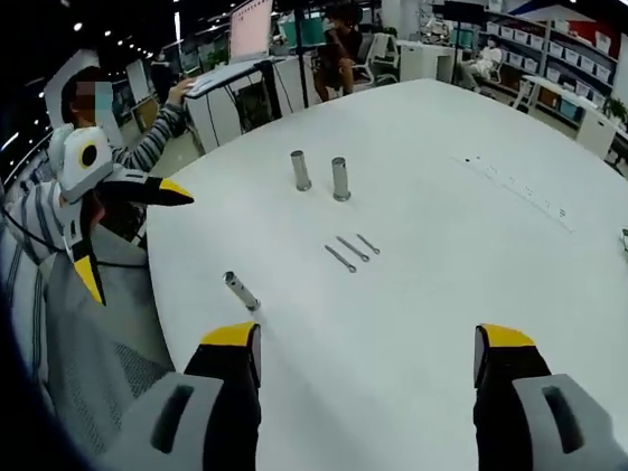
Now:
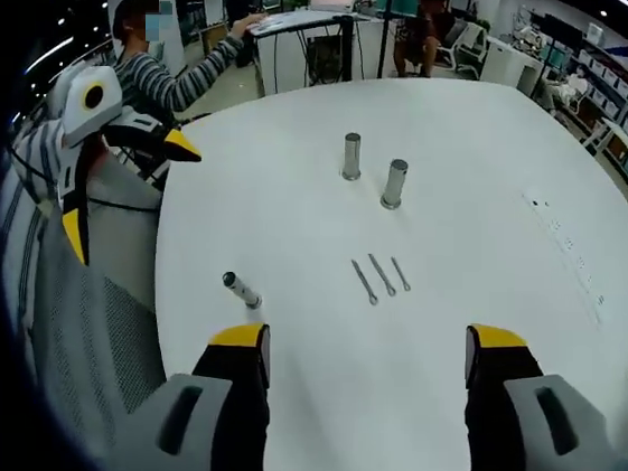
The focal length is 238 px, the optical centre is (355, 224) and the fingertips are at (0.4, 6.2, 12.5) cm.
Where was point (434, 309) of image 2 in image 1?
[406, 262]
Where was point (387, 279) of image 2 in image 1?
[358, 250]
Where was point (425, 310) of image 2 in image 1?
[400, 268]
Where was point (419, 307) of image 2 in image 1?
[393, 266]
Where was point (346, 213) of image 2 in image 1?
[308, 213]
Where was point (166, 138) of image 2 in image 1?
[160, 186]
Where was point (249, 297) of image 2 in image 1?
[248, 297]
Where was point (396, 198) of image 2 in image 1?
[346, 191]
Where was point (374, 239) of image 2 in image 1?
[337, 225]
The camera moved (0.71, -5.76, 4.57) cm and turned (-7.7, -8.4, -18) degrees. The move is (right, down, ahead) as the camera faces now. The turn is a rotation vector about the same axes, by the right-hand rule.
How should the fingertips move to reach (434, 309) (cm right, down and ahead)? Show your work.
Same point in image 1: (406, 262)
Lens distortion: too large to triangulate
Estimated depth ≈ 22.3 cm
Right of the camera ≈ 8.1 cm
Down from the camera ≈ 8.7 cm
Offset = (right, down, depth) - fingertips = (8.1, 8.7, 22.3) - (0.4, 6.2, 12.5) = (7.7, 2.5, 9.8) cm
If I closed now, would that point be between the fingertips? no
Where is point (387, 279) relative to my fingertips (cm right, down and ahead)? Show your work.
Same point in image 1: (358, 250)
Lens distortion: small
Without the rotation = (358, 250) rotated by (7.7, 8.4, 18) degrees = (389, 224)
Disparity in y = 224 - 279 = -55 px
Pixels from centre = 224 - 224 = 0 px
Depth = (focal length × move down - pixels from centre × move ahead) / disparity = (238 × (-5.76) - 0 × 4.57) / (-55) = (-1370.88 - 0) / (-55) = -1370.88 / (-55) = 24.9 cm
Right of the camera ≈ 3.4 cm
Down from the camera ≈ 5.9 cm
Offset = (right, down, depth) - fingertips = (3.4, 5.9, 24.9) - (0.4, 6.2, 12.5) = (3.0, -0.3, 12.4) cm
If I closed now, would that point be between the fingertips? no
